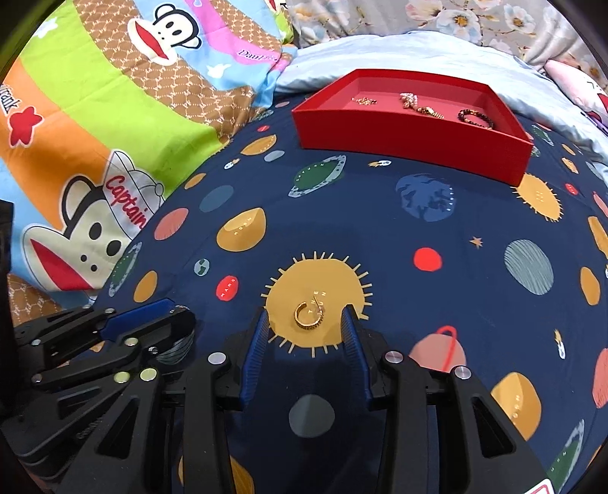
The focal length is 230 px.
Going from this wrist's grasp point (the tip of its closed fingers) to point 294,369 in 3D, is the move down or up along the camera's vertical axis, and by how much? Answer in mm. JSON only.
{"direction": "down", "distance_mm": 27}

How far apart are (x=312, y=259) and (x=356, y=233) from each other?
3.7 centimetres

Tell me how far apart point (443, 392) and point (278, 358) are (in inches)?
3.57

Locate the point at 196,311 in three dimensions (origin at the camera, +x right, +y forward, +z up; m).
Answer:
(-0.080, 0.156, -0.041)

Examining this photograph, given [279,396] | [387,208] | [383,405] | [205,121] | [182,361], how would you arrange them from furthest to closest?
1. [205,121]
2. [387,208]
3. [182,361]
4. [279,396]
5. [383,405]

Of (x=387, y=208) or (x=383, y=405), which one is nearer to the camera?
(x=383, y=405)

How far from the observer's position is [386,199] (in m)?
0.175

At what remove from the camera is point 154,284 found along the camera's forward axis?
0.600ft

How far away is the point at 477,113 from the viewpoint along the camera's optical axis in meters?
0.233

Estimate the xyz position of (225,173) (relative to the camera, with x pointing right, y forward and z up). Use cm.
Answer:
(-9.8, 26.5, 10.1)

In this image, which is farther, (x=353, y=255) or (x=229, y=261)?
(x=229, y=261)

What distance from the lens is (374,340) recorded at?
9.0 centimetres

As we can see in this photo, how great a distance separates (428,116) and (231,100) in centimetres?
35.9

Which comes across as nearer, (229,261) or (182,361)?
(182,361)

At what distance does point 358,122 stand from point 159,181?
0.264 m

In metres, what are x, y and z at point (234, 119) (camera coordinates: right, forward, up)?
(-0.130, 0.366, 0.251)

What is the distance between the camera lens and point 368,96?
0.326 meters

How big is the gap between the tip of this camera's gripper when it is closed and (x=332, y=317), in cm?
1.5

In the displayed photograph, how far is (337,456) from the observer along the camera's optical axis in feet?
0.280

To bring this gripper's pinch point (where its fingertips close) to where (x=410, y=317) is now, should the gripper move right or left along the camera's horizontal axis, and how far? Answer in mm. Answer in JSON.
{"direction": "right", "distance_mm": 59}

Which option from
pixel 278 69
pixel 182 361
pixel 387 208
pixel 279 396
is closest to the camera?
pixel 279 396

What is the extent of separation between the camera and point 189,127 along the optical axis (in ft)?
0.963

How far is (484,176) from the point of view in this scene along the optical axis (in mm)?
165

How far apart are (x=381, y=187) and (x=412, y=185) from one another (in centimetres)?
2.7

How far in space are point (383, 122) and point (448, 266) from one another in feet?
0.449

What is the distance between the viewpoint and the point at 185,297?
0.544 ft

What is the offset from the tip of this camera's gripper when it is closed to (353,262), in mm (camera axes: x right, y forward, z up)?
(30, 22, 32)
